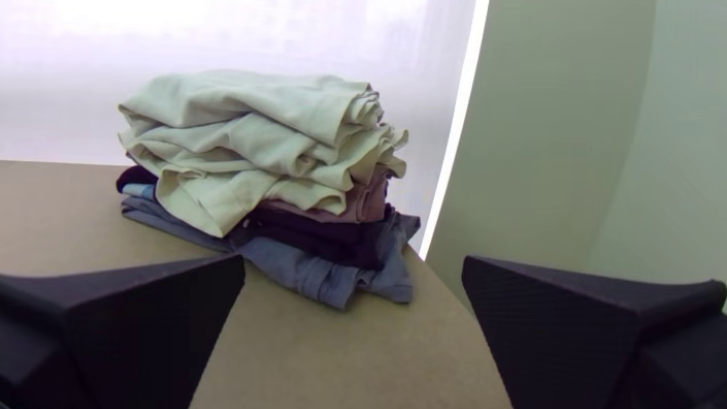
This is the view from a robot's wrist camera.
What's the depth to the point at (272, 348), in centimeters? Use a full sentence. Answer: Relative to the camera, the point at (272, 348) sits at a depth of 23.8 centimeters.
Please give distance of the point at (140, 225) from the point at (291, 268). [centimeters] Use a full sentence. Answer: The distance of the point at (140, 225) from the point at (291, 268) is about 18.9 centimeters.
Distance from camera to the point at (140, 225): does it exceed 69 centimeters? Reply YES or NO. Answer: NO
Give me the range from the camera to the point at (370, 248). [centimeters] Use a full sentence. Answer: Along the camera's viewing axis, the point at (370, 248) is 31.7 centimeters out.
